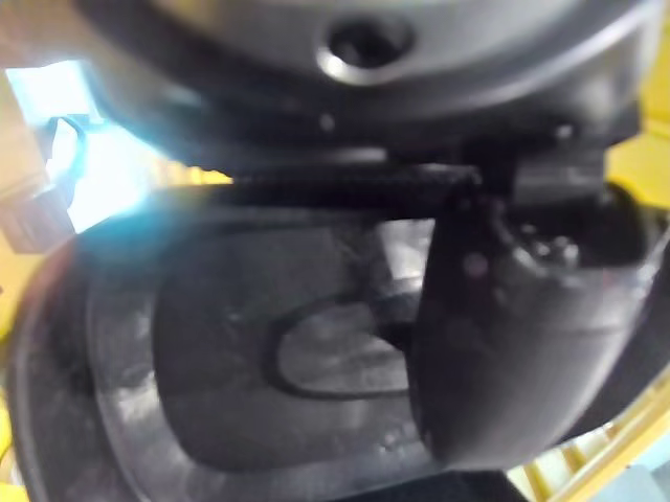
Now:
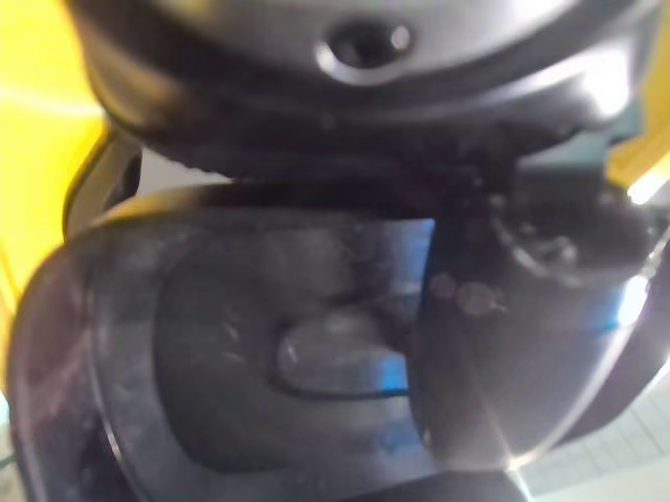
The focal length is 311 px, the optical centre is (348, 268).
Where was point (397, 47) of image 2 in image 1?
moved
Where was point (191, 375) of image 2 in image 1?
moved
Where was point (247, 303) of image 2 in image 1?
moved
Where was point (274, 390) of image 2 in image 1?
moved
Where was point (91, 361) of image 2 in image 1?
moved
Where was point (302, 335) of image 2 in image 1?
moved
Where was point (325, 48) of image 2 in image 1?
moved
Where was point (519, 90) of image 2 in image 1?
moved
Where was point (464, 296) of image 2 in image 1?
moved
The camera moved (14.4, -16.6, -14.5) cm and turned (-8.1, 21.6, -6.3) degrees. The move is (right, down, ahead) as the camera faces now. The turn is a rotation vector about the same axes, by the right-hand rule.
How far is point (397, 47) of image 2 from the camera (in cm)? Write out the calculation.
Same point in image 1: it moved, so can't triangulate
Depth: about 4.1 cm
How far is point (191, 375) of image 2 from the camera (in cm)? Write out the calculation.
Same point in image 1: it moved, so can't triangulate
Depth: about 6.1 cm
